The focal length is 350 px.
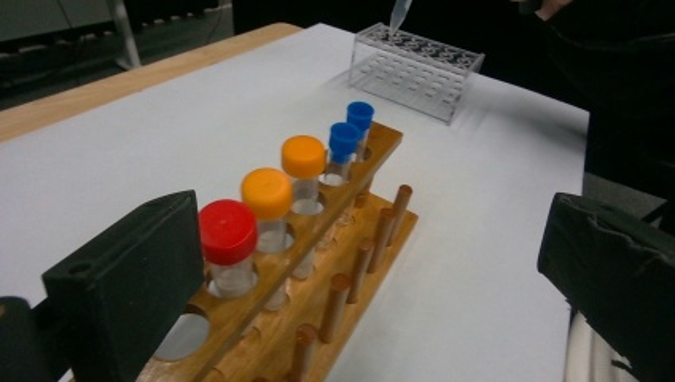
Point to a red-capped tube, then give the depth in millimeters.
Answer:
(230, 239), 116 millimeters

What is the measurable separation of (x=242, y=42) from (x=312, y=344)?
601mm

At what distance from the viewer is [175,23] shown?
2.29m

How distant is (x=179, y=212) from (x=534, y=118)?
1.742ft

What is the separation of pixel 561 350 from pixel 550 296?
0.04 metres

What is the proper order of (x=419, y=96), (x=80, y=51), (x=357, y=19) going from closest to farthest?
(x=419, y=96) < (x=357, y=19) < (x=80, y=51)

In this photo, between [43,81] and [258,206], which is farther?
[43,81]

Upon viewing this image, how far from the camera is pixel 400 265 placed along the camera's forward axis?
0.28m

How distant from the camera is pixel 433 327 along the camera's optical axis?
23.8cm

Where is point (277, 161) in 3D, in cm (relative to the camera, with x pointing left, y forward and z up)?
(6.1, 35.3, 3.1)

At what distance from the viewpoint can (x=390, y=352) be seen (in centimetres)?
22.2

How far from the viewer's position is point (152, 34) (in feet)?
6.94

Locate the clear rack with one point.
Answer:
(417, 67)

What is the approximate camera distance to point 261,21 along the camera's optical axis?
152.7 centimetres

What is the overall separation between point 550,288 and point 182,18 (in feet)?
8.84

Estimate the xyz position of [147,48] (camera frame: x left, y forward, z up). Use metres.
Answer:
(1.086, 1.959, 0.817)

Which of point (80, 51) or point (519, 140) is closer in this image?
point (519, 140)

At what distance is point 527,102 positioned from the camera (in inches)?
20.64

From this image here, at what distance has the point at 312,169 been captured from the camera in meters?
0.16
